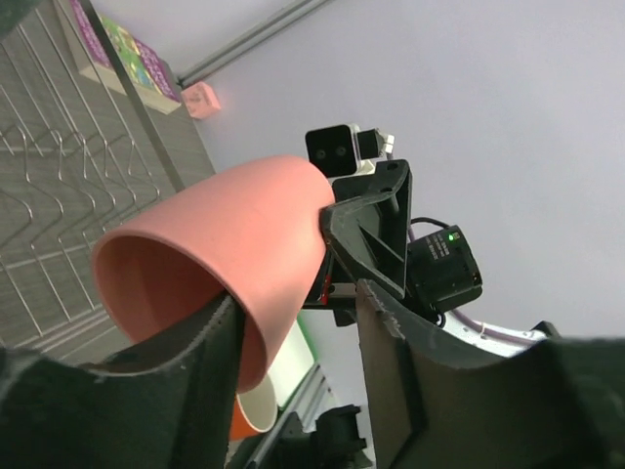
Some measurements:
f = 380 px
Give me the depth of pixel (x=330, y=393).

890 mm

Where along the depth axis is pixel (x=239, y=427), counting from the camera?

397 mm

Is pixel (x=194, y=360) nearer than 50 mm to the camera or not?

nope

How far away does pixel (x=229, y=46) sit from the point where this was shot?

859 mm

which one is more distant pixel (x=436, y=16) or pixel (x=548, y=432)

pixel (x=436, y=16)

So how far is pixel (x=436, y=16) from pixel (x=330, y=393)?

847 mm

